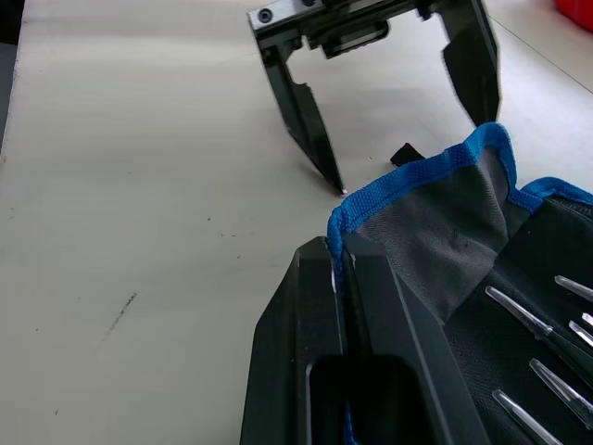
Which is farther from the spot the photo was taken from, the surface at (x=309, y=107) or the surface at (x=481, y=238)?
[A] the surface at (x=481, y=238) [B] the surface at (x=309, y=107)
[B]

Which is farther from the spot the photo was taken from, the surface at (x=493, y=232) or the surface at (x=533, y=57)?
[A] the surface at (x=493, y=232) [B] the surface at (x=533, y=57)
[B]

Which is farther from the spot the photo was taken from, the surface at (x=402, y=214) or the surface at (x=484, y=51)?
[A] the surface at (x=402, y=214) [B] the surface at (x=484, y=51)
[B]

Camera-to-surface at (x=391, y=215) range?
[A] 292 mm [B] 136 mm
[B]

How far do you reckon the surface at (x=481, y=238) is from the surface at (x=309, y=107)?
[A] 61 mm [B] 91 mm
[B]

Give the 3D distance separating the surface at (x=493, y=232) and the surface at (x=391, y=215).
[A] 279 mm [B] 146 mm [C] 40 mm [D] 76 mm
[C]

